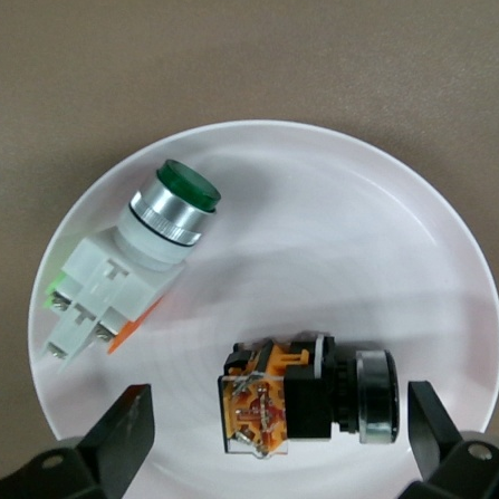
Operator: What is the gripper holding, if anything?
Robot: The gripper doesn't appear to be holding anything.
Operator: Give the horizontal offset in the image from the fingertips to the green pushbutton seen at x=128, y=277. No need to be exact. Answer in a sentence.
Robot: The lateral move that lines the hand up with the green pushbutton seen at x=128, y=277 is 49 millimeters to the left.
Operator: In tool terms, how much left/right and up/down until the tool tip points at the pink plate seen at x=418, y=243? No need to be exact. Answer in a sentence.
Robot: Lining up the fingers on the pink plate seen at x=418, y=243 means moving them 54 millimeters to the right and 54 millimeters up.
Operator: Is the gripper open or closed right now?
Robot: The gripper is open, with its two jaws spread wide apart.
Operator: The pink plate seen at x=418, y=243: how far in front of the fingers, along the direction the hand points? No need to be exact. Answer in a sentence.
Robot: The forward offset of the pink plate seen at x=418, y=243 from the gripper's fingertips along the approach axis is 13 millimeters.
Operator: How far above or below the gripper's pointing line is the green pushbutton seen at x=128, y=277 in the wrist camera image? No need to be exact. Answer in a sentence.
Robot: To line the gripper up with the green pushbutton seen at x=128, y=277 in its own frame, it must move 47 millimeters up.
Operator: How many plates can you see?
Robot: There is one plate.
